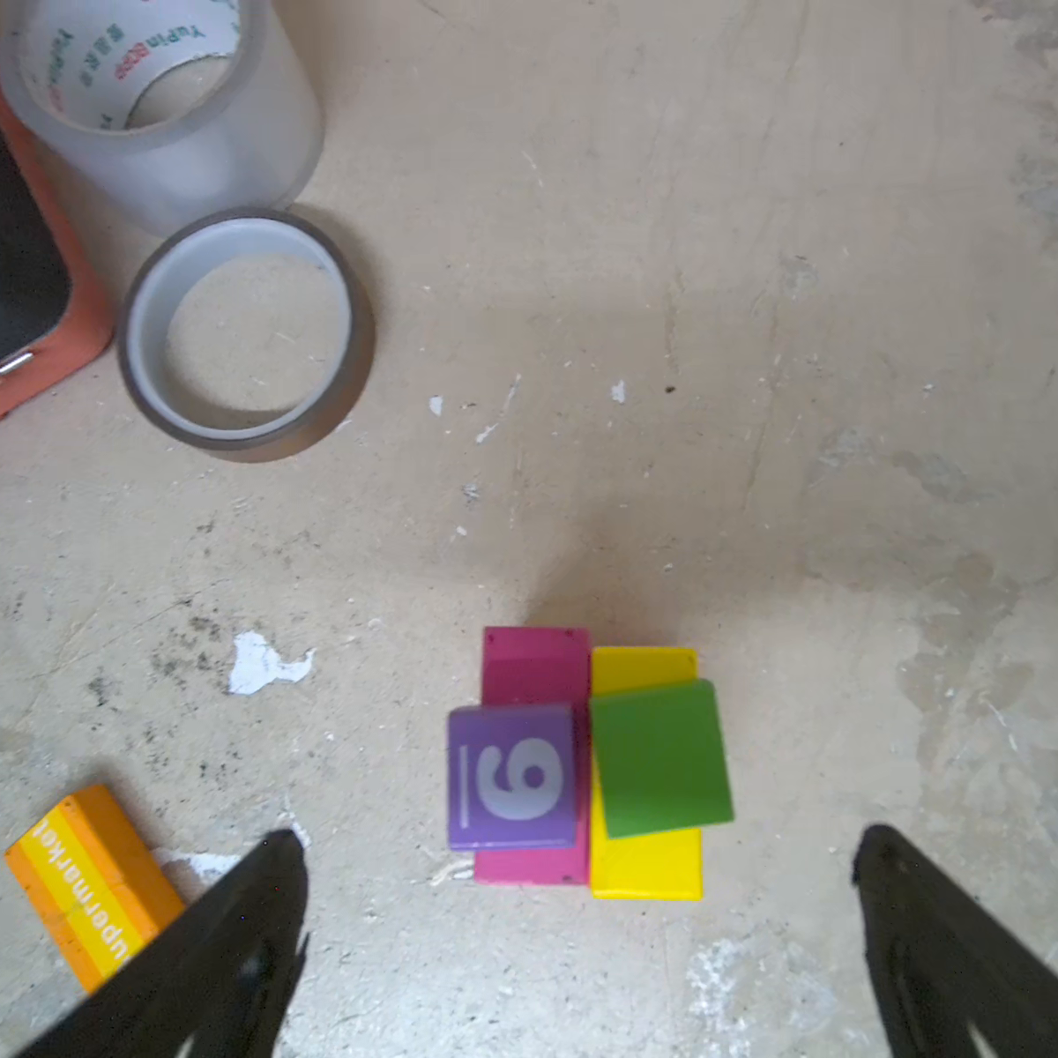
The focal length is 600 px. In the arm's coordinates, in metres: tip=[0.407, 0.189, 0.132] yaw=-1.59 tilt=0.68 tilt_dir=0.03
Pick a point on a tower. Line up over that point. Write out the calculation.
Tower: at (647, 868)
Spot straight below the gripper: (579, 797)
Error right in the image ≈ 0.017 m
Error up in the image ≈ -0.020 m
Image right, in the arm's axes = (cos(yaw), sin(yaw)) = (cos(-1.59), sin(-1.59)) = (-0.019, -1.000)
Image up, in the arm's axes = (-sin(yaw), cos(yaw)) = (1.000, -0.019)
Move = error right · image right + error up · image up = 0.017 · (-0.019, -1.000) + (-0.020) · (1.000, -0.019) = (-0.020, -0.017) m
Goal = tip + move = (0.407, 0.189) + (-0.020, -0.017) = (0.387, 0.172) m
Length of the move = √((-0.020)² + (-0.017)²) = 0.026 m
Lined up before the move (within 0.02 m)? 0.026 ≥ 0.02, so no
